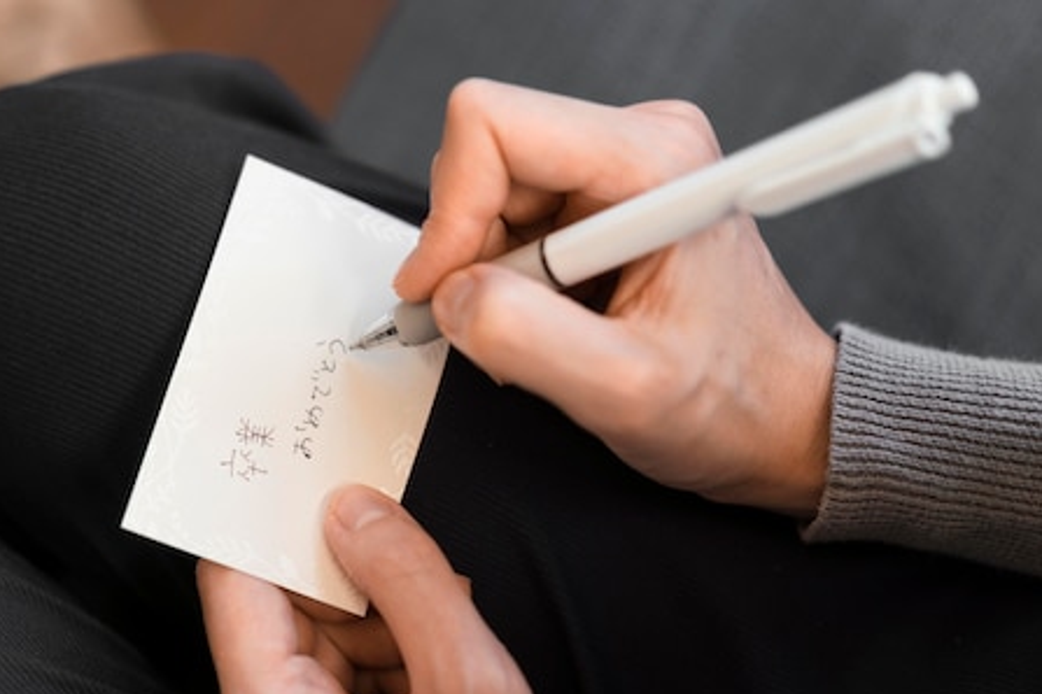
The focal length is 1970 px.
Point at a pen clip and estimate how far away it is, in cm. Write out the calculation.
Pixel: (847, 166)
Edge pixels: (740, 206), (949, 131)
Size in the image = sqrt((949 - 740)^2 + (206 - 131)^2) = 222 px
Real size ≈ 4.0 cm
Depth = focal length * real size / size in the image = 1970 * 4.0 / 222 = 35.5 cm
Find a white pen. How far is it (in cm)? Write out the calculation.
Pixel: (730, 189)
Edge pixels: (353, 343), (977, 96)
Size in the image = sqrt((977 - 353)^2 + (343 - 96)^2) = 671 px
Real size ≈ 12.3 cm
Depth = focal length * real size / size in the image = 1970 * 12.3 / 671 = 36.1 cm
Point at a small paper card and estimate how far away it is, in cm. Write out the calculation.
Pixel: (287, 387)
Edge pixels: (245, 569), (329, 192)
Size in the image = sqrt((329 - 245)^2 + (569 - 192)^2) = 386 px
Real size ≈ 8.8 cm
Depth = focal length * real size / size in the image = 1970 * 8.8 / 386 = 44.9 cm
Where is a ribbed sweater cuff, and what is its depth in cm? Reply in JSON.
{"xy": [987, 459], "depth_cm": 45.3}
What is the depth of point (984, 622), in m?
0.464
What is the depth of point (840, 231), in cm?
56.5
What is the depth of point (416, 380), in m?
0.457
